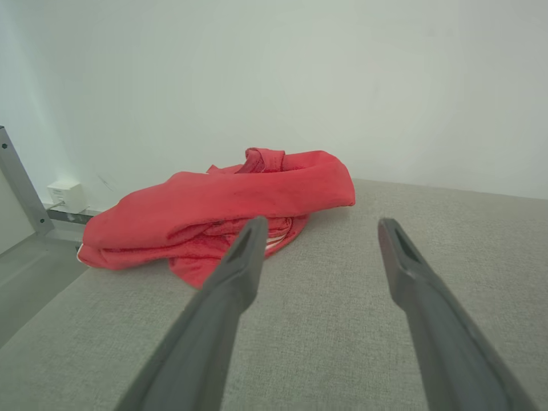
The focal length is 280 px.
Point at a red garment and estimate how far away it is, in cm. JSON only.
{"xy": [221, 199], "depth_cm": 26.6}
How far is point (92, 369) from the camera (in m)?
0.201
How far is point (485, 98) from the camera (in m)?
0.555
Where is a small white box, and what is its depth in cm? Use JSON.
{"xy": [67, 193], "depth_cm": 80.7}
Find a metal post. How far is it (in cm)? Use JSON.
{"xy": [15, 176], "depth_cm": 69.0}
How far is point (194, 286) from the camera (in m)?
0.258
